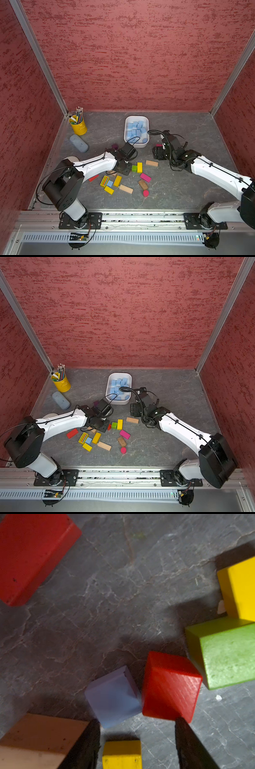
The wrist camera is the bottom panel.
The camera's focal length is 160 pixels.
Operator: Tell me the distance from the viewpoint to the pale blue cube at (113,697). Report lengths in inches. Roughly is fine.
Robot: 4 inches
Operator: If you want to line up with the pale blue cube at (113,697), is it a left or a right move?
Robot: left
